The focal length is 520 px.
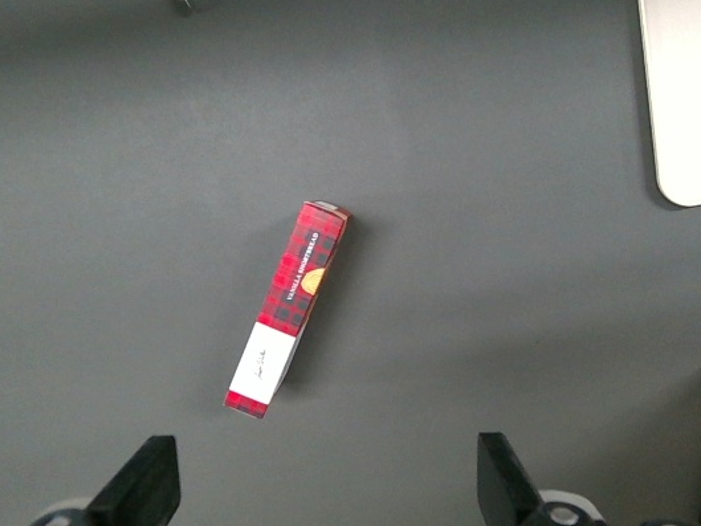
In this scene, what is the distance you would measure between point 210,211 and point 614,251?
0.443 meters

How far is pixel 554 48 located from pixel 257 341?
0.423m

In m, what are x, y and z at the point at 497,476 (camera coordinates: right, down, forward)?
(0.034, 0.049, 0.116)

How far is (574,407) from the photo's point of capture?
0.577m

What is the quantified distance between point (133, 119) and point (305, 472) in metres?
0.442

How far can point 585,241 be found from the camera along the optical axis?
1.809ft

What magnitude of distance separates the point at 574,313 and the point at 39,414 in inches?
24.80

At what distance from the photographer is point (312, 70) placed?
540mm

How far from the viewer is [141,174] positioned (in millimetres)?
564

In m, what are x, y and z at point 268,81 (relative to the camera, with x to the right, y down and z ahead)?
(-0.086, -0.190, 0.544)

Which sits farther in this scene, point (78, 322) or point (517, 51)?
point (78, 322)

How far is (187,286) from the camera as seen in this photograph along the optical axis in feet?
1.901

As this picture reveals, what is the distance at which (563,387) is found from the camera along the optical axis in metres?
0.575

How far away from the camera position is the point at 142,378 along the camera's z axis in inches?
23.50

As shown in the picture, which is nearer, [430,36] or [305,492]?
[430,36]

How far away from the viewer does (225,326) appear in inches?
23.02

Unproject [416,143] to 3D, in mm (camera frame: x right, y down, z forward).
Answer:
(71, -127, 547)

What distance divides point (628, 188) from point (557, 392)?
0.238 meters

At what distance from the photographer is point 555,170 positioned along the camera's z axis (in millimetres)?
543

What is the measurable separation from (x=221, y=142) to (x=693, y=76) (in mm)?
499
